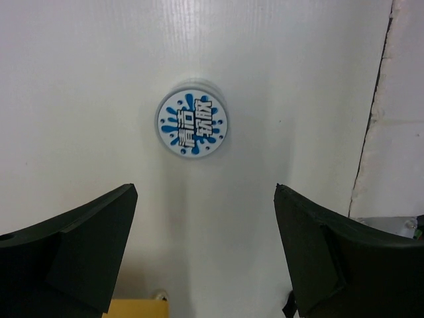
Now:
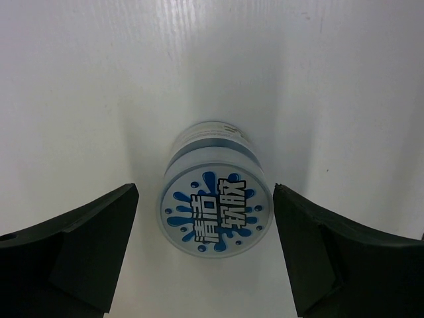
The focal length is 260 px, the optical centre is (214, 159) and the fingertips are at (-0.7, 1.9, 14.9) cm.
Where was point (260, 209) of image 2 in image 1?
[221, 122]
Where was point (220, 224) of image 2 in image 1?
[195, 133]
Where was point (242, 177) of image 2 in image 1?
[210, 98]
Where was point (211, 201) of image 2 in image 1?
[189, 115]
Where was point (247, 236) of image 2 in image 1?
[213, 142]
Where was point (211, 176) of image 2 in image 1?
[190, 96]
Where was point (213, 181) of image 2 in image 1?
[191, 100]
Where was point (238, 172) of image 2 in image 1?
[207, 95]
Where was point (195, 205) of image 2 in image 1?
[180, 117]
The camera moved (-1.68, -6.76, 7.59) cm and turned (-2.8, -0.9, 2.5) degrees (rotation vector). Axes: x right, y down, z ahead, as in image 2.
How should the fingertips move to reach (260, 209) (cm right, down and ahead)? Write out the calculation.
Match in image 1: (221, 122)
Lens distortion: small
With the camera's turn undone = (221, 122) rotated by (2.8, 0.9, -2.5) degrees = (223, 109)
Disparity in y = 109 - 209 = -100 px
Pixels from centre = 109 - 159 = -50 px
Depth = (focal length * move down - pixels from centre * move ahead) / disparity = (260 * (-6.76) - (-50) * 7.59) / (-100) = (-1757.6 - (-379.5)) / (-100) = -1378.1 / (-100) = 13.8 cm
Right of the camera = (x - centre x) * depth / focal length = (260 - 214) * 13.8 / 260 = 2.4 cm
Down from the camera = (y - centre y) * depth / focal length = (209 - 159) * 13.8 / 260 = 2.7 cm
Offset = (right, down, depth) - fingertips = (2.4, 2.7, 13.8) - (-0.7, 1.9, 14.9) = (3.1, 0.8, -1.1) cm
Would closing now pinch that exact spot? maybe
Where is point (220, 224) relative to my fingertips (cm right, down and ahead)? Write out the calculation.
Match in image 1: (195, 133)
Lens distortion: small
With the camera's turn undone = (195, 133) rotated by (2.8, 0.9, -2.5) degrees = (198, 121)
Disparity in y = 121 - 224 = -103 px
Pixels from centre = 121 - 159 = -38 px
Depth = (focal length * move down - pixels from centre * move ahead) / disparity = (260 * (-6.76) - (-38) * 7.59) / (-103) = (-1757.6 - (-288.42)) / (-103) = -1469.18 / (-103) = 14.3 cm
Right of the camera = (x - centre x) * depth / focal length = (220 - 214) * 14.3 / 260 = 0.3 cm
Down from the camera = (y - centre y) * depth / focal length = (224 - 159) * 14.3 / 260 = 3.6 cm
Offset = (right, down, depth) - fingertips = (0.3, 3.6, 14.3) - (-0.7, 1.9, 14.9) = (1.0, 1.7, -0.6) cm
Would closing now pinch that exact spot? yes
